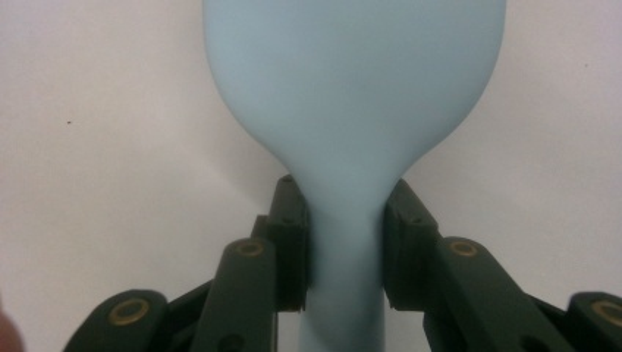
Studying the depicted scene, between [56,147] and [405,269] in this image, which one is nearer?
[405,269]

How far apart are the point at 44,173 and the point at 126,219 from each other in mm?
48

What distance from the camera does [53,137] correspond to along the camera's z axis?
156mm

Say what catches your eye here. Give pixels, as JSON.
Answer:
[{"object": "pale blue brush", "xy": [352, 94]}]

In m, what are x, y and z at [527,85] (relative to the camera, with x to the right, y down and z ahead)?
(0.102, -0.042, 0.149)

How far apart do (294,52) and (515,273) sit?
0.458ft

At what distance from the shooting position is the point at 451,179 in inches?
5.74

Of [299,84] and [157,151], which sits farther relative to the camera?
[157,151]

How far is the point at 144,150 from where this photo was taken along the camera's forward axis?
0.502 feet

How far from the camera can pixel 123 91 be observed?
0.157 m

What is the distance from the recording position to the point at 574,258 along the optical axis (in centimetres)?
13.9

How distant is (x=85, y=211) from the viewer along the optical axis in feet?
0.495

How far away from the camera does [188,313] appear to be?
6.3cm

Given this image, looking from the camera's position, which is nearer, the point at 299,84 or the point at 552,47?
the point at 299,84

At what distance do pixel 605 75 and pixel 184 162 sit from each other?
0.202 metres

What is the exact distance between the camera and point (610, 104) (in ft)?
0.482

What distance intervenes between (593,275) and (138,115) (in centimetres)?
22.1

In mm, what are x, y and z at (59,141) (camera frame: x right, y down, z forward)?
(-123, -17, 155)
